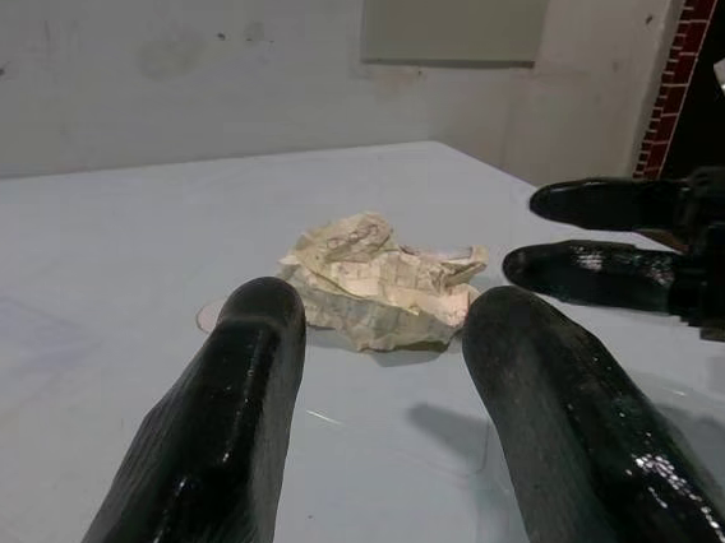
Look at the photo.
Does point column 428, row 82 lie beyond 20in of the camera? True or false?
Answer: True
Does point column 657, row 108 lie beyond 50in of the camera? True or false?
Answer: False
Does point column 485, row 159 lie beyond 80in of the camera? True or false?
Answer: False
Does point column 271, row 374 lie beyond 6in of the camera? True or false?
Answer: False
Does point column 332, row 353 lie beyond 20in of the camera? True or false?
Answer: False
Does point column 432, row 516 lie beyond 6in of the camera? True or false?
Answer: True
